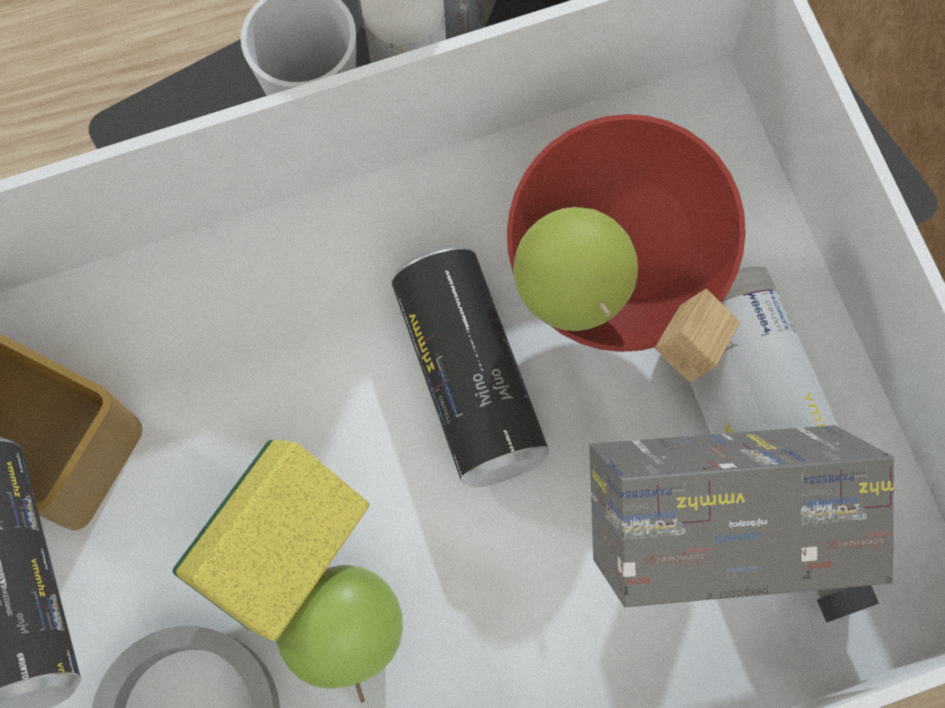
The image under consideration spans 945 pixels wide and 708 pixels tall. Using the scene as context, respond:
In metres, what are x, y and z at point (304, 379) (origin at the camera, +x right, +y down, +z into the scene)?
(-0.101, 0.015, 0.759)

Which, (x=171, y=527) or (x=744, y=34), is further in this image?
(x=744, y=34)

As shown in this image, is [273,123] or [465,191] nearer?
[273,123]

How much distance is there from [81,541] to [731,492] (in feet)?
1.243

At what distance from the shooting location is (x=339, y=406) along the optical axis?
75.4 cm

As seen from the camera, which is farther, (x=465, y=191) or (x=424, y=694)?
(x=465, y=191)

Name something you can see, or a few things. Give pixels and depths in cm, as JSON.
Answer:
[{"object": "box", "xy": [741, 514], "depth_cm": 58.8}, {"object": "sponge", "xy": [272, 538], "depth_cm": 64.3}]

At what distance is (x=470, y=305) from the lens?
2.354ft

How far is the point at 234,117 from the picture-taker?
0.680 metres

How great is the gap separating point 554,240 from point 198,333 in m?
0.243

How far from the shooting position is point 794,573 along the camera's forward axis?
59.6 cm

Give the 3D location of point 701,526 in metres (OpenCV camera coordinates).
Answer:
(0.106, 0.080, 0.586)

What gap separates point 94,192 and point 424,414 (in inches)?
8.91

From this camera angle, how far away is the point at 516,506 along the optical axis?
0.735 metres

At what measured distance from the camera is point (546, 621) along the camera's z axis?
2.350ft

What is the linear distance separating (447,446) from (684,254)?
177mm

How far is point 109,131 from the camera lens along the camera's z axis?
81.1cm

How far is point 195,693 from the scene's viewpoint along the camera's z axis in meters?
0.707
